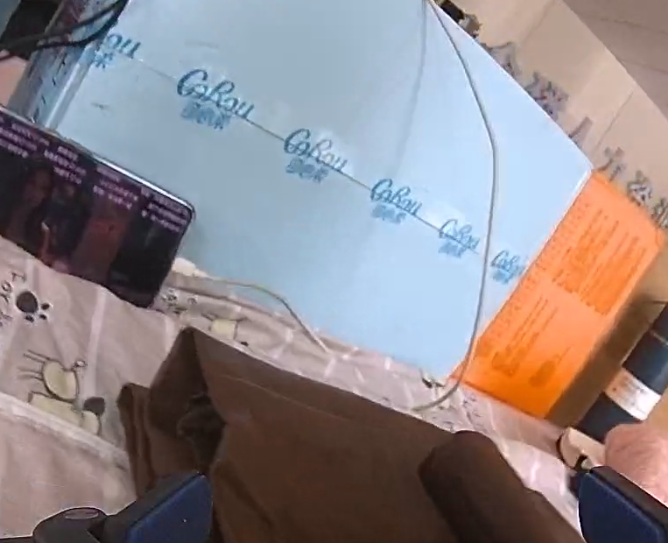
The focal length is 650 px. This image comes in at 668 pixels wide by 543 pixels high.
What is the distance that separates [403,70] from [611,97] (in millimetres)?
5038

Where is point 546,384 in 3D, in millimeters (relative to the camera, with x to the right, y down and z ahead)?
(257, 136, 755)

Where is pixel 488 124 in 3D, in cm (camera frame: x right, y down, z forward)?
(12.2, -11.8, 50.4)

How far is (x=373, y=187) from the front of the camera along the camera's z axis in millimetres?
478

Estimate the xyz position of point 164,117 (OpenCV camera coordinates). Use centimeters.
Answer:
(-10.1, -9.1, 37.1)

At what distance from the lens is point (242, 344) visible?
1.410ft

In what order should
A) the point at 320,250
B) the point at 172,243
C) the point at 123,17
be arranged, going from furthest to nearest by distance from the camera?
the point at 320,250
the point at 172,243
the point at 123,17

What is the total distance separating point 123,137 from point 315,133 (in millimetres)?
130

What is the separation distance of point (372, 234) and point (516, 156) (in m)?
0.15

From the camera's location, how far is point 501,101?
497 mm

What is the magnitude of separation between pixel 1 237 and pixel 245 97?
16.7 cm

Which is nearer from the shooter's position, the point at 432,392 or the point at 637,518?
the point at 637,518

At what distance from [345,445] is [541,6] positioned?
15.578 ft

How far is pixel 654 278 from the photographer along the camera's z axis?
74.3 cm

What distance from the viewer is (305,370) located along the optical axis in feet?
1.46

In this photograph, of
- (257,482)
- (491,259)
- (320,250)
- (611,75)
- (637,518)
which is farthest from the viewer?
(611,75)

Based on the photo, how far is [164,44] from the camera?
34.9cm

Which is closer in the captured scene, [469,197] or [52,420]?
[52,420]

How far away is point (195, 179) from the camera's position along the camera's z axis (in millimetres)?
402

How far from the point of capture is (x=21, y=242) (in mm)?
337

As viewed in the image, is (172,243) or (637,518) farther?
(172,243)

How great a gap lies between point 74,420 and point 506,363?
571 millimetres

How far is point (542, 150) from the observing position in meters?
0.55
